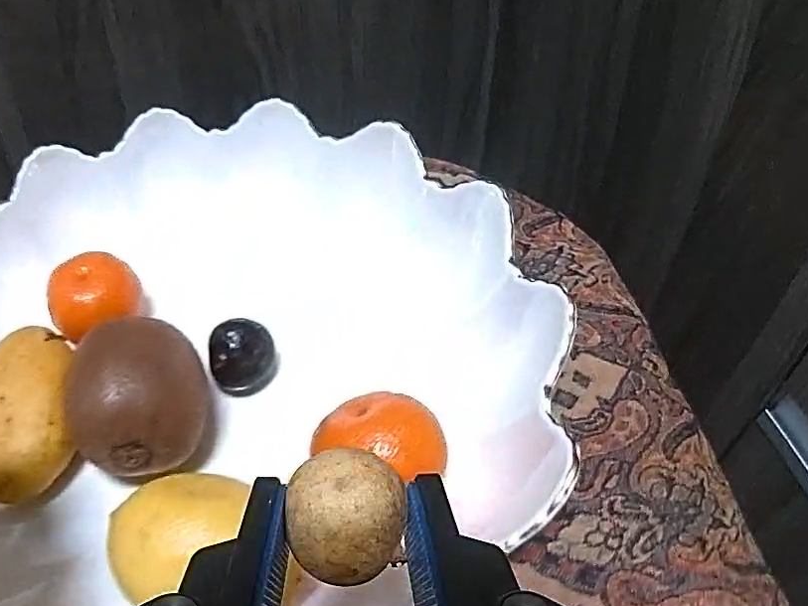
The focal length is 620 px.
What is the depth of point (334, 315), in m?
0.278
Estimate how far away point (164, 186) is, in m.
0.297
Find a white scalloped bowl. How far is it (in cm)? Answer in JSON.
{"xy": [383, 278], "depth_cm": 27.3}
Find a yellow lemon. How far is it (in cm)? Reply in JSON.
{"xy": [167, 520], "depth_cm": 16.4}
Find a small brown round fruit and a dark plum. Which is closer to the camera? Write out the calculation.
Small brown round fruit: at (344, 498), depth ≈ 10.5 cm
Dark plum: at (239, 345), depth ≈ 24.5 cm
Depths: 10.5 < 24.5
Closer: small brown round fruit
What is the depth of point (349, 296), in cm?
27.9
